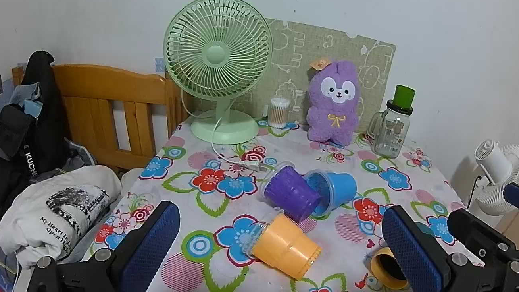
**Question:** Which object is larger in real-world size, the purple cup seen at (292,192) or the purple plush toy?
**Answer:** the purple plush toy

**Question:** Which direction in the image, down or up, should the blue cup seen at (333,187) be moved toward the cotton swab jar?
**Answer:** up

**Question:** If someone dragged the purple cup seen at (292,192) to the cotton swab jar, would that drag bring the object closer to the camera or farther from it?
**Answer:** farther

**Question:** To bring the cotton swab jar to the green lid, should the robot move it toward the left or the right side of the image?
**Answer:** right

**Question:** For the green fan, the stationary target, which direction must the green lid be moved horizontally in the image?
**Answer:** left

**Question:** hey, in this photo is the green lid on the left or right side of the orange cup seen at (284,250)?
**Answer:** right

